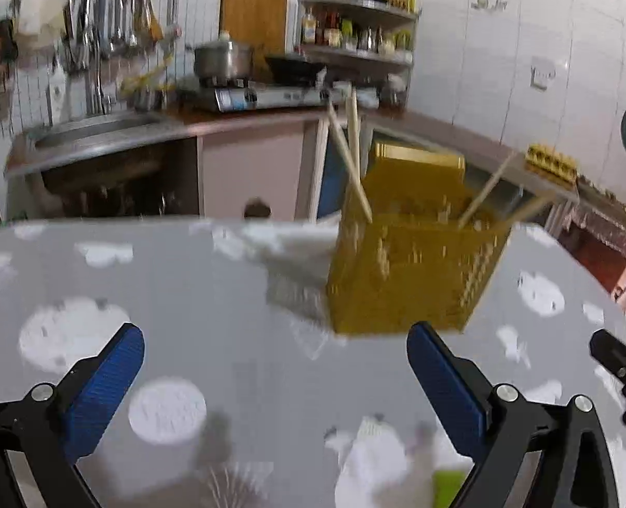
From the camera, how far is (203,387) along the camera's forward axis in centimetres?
23.2

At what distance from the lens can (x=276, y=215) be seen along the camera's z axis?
1.497 m

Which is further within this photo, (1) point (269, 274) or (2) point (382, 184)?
(1) point (269, 274)

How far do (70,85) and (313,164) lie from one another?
3.773 feet

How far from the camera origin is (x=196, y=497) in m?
0.157

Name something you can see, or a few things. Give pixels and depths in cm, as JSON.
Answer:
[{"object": "tabletop", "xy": [222, 347], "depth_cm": 26.9}, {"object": "yellow utensil holder", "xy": [414, 264], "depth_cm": 26.5}]

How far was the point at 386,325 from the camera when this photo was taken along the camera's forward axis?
304 mm

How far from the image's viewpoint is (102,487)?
0.139 metres

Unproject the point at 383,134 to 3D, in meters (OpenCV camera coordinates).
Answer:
(0.358, -0.581, 1.483)

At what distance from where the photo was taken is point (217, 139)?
1.021 metres

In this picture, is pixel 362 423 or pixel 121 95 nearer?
pixel 362 423

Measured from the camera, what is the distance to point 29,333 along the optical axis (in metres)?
0.212

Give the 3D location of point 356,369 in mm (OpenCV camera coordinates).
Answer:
(41, 104, 275)

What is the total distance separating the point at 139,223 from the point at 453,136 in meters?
1.445

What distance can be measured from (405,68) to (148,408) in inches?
85.17

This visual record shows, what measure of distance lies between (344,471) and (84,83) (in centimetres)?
148.7

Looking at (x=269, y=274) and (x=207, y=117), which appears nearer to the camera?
(x=269, y=274)

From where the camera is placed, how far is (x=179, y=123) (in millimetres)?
907
